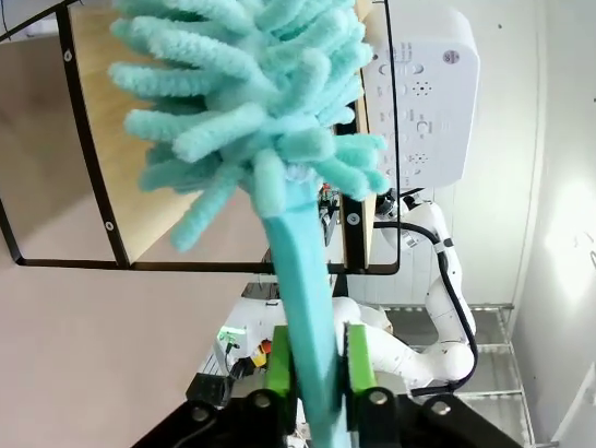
Operator: For the spot at column 577, row 149 and the spot at column 409, row 320, which is farther from the camera? Return JSON.
Robot: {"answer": "spot at column 409, row 320"}
Operator: Depth check: is the spot at column 579, row 437 in front of the spot at column 425, row 379 from the camera's point of view? Return JSON.
Robot: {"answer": false}
Operator: Please report the distance between the lens and the spot at column 508, row 74. In m, please. Return JSON.
Robot: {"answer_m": 3.16}
Operator: How long would a straight line from the spot at column 425, row 379 to the spot at column 527, row 385 be in m? Return JSON.
Robot: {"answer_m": 3.53}
Operator: Which is further into the scene, the spot at column 573, row 440 or the spot at column 527, row 385? Return JSON.
Robot: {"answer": "spot at column 527, row 385"}
Operator: Distance, the spot at column 577, row 149 to the spot at column 508, row 74 in m? Return JSON.
Robot: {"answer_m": 1.01}
